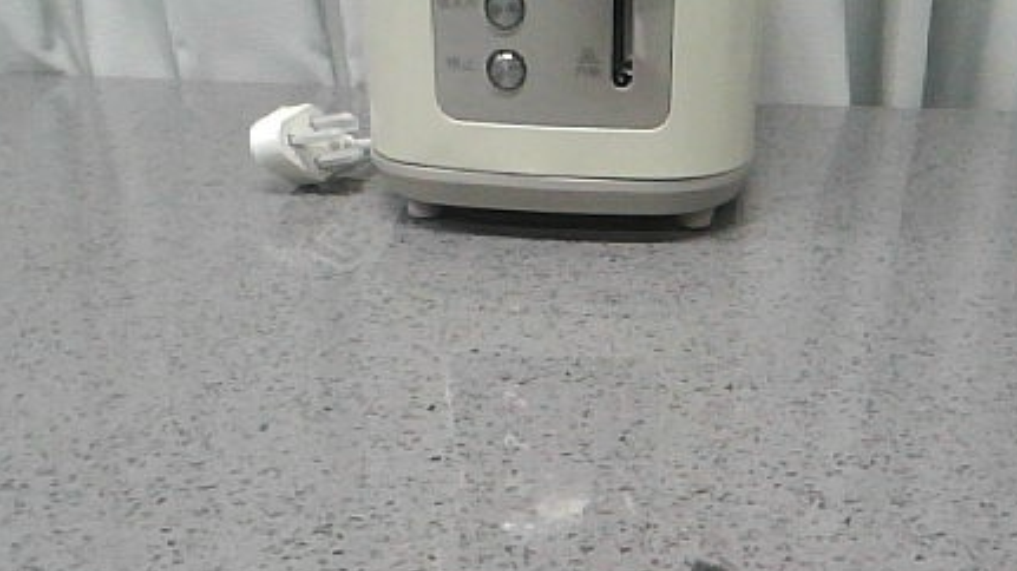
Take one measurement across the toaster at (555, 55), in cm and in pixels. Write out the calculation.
Physical span ≈ 13.9 cm
Edge pixels: (369, 55), (756, 55)
Span in the image = 756 - 369 = 387 px
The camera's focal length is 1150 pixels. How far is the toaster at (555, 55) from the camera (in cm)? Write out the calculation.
Depth = focal length · physical span / span in the image = 1150 · 13.9 / 387 = 41.3 cm
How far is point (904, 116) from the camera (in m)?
0.648
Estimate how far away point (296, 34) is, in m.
0.654
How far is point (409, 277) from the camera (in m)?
0.403
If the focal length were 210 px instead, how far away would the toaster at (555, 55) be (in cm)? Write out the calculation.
Depth = focal length · physical span / span in the image = 210 · 13.9 / 387 = 7.5 cm
